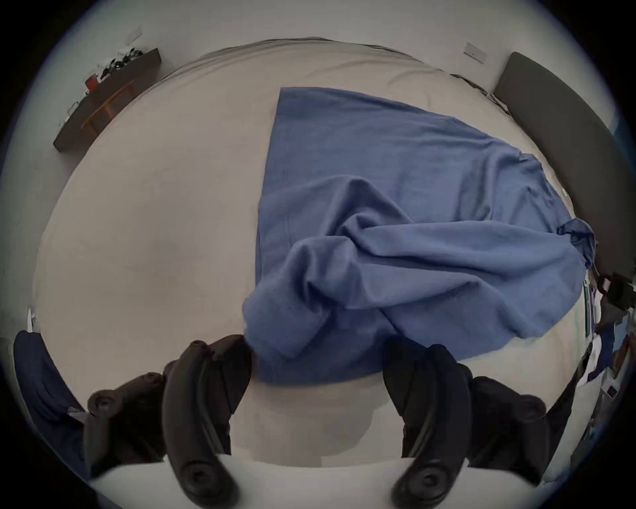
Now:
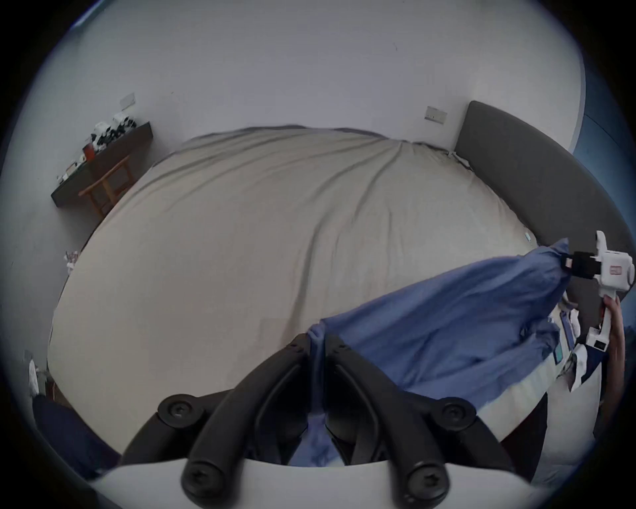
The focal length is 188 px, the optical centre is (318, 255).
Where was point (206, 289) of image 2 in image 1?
[184, 130]
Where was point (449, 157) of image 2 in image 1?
[486, 97]
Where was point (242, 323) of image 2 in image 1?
[216, 149]
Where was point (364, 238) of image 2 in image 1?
[402, 98]
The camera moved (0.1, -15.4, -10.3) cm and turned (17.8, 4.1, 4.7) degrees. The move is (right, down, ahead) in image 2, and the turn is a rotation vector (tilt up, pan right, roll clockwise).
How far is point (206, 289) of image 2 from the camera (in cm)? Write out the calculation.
Match in image 1: (184, 130)
Lens distortion: too large to triangulate
Depth by eye ≈ 30.0 cm
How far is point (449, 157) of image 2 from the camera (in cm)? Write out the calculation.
Match in image 1: (486, 97)
Lens distortion: too large to triangulate
Depth by eye ≈ 101.1 cm
